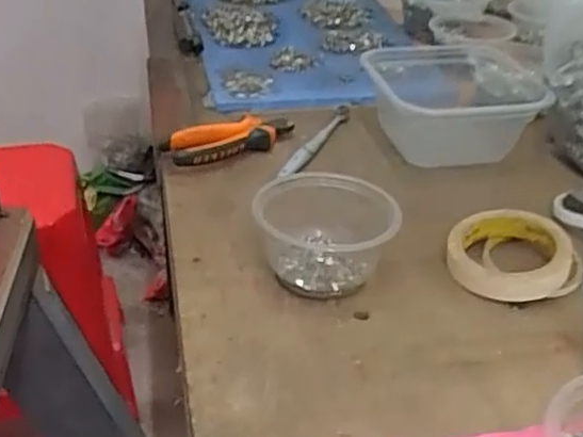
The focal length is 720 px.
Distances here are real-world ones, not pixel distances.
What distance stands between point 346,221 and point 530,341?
0.176 m

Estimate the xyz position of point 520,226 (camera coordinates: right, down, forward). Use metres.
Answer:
(0.200, 0.007, 0.624)

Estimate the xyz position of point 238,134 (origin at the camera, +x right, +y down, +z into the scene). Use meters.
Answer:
(-0.055, -0.086, 0.738)

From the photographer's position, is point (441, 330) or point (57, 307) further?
point (57, 307)

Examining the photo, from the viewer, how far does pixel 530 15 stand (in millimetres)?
1052

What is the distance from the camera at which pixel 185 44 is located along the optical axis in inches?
38.61

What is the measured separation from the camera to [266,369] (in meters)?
0.504

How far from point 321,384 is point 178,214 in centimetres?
23.7

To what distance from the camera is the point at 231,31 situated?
3.271 ft

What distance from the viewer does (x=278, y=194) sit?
60.6 cm

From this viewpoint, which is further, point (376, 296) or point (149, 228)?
point (149, 228)

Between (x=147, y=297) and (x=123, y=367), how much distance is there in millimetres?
270

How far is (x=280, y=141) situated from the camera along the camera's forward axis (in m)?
0.769

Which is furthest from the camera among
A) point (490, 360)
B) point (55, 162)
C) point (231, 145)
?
point (55, 162)

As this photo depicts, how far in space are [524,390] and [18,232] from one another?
19.16 inches

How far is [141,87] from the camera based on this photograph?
162.5 centimetres

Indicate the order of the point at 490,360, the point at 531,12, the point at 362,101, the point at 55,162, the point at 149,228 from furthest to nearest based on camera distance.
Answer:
the point at 149,228
the point at 55,162
the point at 531,12
the point at 362,101
the point at 490,360

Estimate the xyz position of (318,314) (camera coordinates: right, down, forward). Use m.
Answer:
(0.021, 0.075, 0.560)

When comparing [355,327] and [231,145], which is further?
[231,145]

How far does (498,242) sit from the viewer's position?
635 mm

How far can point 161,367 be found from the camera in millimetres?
1534

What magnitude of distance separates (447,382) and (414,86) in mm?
499

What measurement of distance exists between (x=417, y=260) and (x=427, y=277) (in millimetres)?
27
